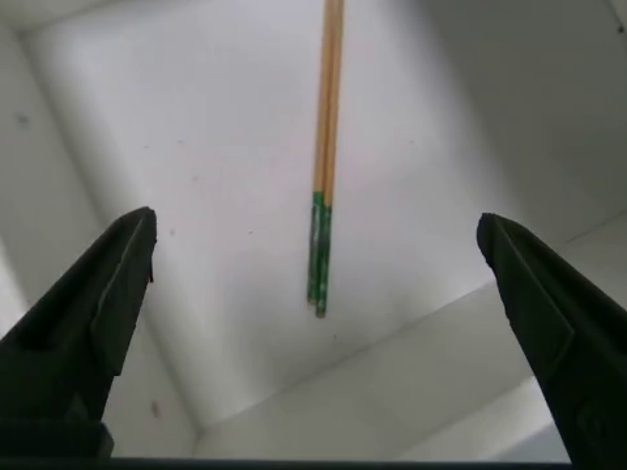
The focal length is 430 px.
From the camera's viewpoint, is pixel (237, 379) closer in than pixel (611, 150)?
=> yes
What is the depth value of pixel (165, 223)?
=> Pixel (165, 223) sits about 274 mm away.
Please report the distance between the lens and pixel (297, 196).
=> I'd say 286 mm.
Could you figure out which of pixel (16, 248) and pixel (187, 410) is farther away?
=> It's pixel (187, 410).
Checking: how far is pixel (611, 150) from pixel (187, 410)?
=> Close to 345 mm.
